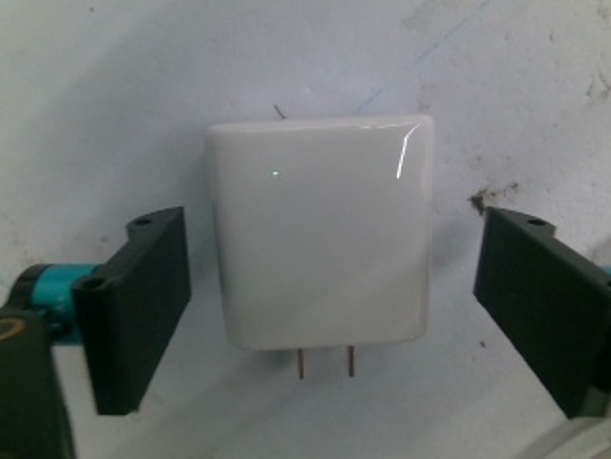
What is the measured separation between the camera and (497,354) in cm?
12.3

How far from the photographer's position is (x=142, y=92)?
0.334ft

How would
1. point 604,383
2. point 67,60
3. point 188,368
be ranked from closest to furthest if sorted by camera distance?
point 604,383, point 67,60, point 188,368

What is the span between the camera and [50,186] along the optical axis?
107 millimetres

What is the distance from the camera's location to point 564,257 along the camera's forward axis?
0.227 feet

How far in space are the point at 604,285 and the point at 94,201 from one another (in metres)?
0.111

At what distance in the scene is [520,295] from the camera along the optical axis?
0.080 meters

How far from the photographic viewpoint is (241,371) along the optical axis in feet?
0.400

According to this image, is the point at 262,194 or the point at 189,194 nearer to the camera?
the point at 262,194

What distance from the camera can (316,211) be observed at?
0.261 ft

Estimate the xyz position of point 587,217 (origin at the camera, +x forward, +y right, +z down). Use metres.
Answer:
(0.114, 0.076, -0.003)

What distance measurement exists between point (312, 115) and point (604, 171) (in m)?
0.079

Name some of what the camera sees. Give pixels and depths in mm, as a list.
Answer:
- small white plug block (321, 245): 81 mm

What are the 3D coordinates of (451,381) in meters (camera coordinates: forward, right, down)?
(0.124, 0.044, 0.045)

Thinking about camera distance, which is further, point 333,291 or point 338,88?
point 338,88

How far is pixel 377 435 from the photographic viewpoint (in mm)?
129

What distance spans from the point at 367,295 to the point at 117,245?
0.070 meters

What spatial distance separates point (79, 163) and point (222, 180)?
51mm
